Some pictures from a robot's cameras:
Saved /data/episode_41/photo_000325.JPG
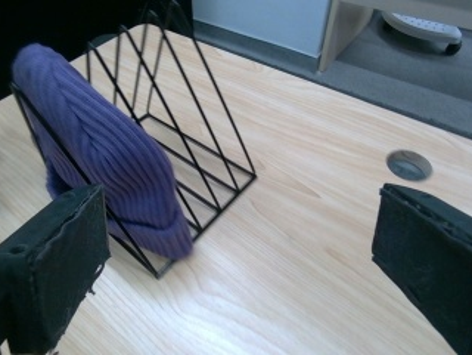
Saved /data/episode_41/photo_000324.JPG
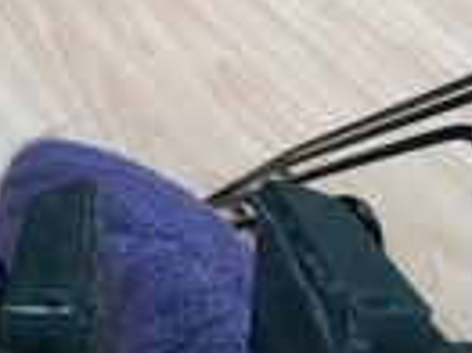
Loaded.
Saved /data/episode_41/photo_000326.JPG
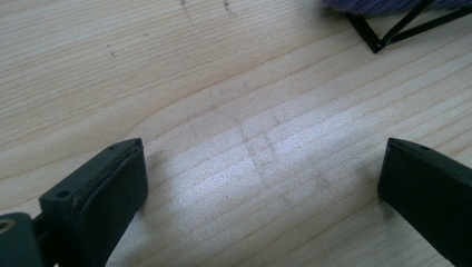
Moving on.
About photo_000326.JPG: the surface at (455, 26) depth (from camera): 0.12 meters
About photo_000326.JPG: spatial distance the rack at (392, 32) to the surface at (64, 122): 0.16 meters
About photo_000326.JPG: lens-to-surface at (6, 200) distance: 0.10 meters
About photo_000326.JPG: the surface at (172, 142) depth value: 0.11 meters
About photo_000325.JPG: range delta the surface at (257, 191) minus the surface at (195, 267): 0.06 meters
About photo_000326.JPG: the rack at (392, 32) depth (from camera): 0.11 meters
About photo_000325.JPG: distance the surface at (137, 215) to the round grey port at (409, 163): 0.32 meters
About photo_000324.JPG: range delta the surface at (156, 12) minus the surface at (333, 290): 0.34 meters
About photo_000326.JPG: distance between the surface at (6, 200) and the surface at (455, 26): 0.22 meters
